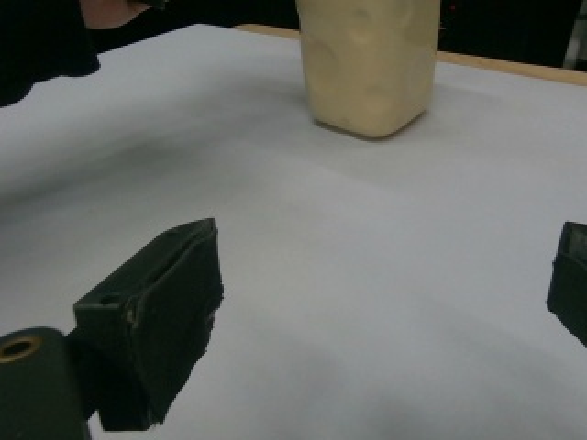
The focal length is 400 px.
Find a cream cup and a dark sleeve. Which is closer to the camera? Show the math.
Cream cup: at (369, 63), depth ≈ 26.0 cm
Dark sleeve: at (19, 46), depth ≈ 20.4 cm
Compare the depths: 20.4 < 26.0
Answer: dark sleeve
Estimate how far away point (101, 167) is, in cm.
29.6
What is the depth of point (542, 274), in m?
0.19
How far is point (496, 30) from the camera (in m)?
1.61
